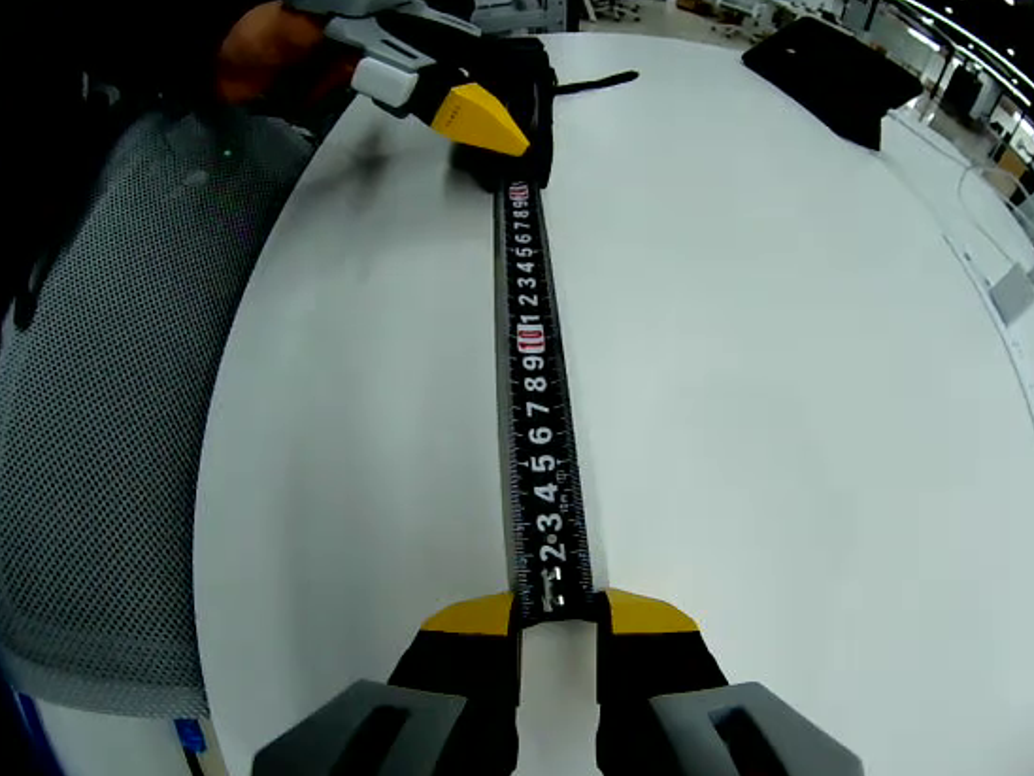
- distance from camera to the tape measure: 106 mm
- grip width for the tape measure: 23 mm
